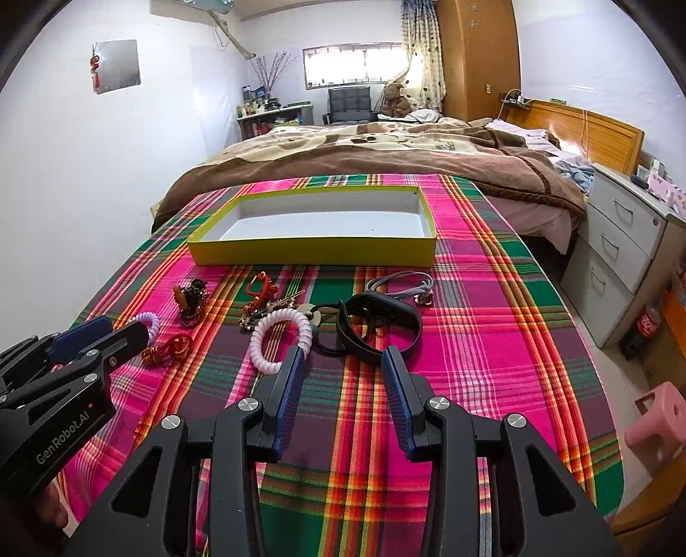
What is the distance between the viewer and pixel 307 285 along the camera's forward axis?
0.815 ft

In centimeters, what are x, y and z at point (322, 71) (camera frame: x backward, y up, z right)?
(-225.6, 245.8, -21.0)

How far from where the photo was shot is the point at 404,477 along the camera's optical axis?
11.2cm

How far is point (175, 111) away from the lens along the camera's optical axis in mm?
1374

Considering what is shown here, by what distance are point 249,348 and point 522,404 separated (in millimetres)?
200

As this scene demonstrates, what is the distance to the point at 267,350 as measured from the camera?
19.3 centimetres

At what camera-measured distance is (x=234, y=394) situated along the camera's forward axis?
6.38 inches

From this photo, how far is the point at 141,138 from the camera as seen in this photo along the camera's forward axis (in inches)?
44.76

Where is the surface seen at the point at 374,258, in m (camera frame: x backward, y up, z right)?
(-0.254, 0.028, 0.032)

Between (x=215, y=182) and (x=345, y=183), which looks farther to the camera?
(x=215, y=182)

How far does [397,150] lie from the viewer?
3.010 ft

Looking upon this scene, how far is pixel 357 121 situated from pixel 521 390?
2752mm

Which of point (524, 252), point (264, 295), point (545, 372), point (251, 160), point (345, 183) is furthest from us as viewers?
point (251, 160)

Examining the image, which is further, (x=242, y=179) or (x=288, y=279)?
(x=242, y=179)

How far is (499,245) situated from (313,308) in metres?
0.231

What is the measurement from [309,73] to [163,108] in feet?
5.902

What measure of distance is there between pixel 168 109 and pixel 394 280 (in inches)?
84.17

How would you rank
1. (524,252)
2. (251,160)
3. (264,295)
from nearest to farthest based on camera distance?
(264,295) < (524,252) < (251,160)

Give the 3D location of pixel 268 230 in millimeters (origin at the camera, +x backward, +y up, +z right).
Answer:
(-342, 77, -98)

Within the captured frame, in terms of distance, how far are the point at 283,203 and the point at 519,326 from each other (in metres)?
0.349

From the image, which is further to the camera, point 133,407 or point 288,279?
point 288,279

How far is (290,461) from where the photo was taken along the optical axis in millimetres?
125

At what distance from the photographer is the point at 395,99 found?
222.4 cm
